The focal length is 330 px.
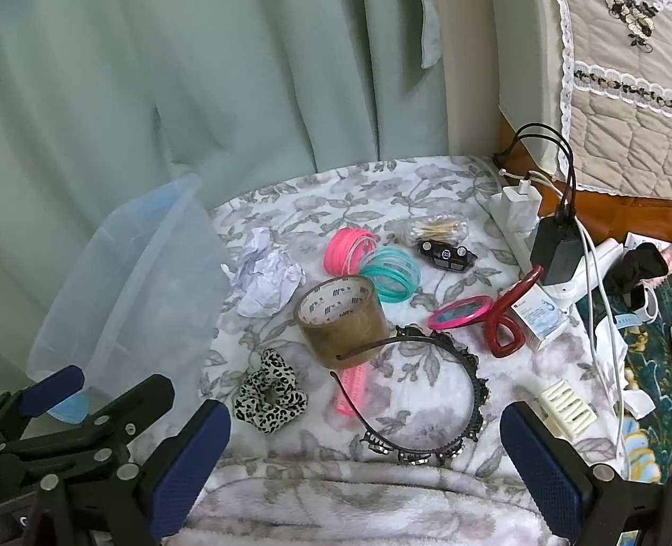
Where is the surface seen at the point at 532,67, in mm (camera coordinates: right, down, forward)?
(218, -249, 273)

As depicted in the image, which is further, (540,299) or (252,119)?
(252,119)

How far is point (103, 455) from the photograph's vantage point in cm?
7.4

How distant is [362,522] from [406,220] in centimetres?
38.0

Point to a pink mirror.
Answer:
(460, 312)

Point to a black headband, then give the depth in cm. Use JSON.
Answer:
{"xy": [442, 395], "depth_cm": 27.6}

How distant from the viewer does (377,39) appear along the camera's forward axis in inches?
14.53

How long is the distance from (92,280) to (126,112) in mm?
298

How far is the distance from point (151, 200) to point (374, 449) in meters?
0.434

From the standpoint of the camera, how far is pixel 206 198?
62.8 cm

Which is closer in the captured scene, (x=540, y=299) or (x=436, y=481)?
(x=436, y=481)

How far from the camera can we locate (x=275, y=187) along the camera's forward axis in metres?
0.598

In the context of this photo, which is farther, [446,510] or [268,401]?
[268,401]

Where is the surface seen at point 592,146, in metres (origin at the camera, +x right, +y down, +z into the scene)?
(0.294, -0.160, 0.274)

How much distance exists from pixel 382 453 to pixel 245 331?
0.750ft

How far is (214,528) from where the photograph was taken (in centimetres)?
19.7

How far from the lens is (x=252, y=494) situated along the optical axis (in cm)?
20.7

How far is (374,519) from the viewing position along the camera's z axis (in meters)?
0.168

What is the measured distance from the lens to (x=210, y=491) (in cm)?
21.6
